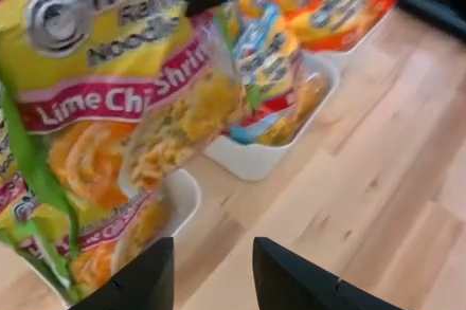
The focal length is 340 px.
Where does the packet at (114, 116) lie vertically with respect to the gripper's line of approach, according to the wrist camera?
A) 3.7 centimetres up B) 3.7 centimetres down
A)
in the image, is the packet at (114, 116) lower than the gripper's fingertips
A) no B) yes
A)
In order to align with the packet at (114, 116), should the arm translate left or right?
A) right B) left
B)
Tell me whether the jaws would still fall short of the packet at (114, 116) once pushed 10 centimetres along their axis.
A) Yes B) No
B)
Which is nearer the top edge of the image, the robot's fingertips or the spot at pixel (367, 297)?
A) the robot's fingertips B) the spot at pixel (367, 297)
A)
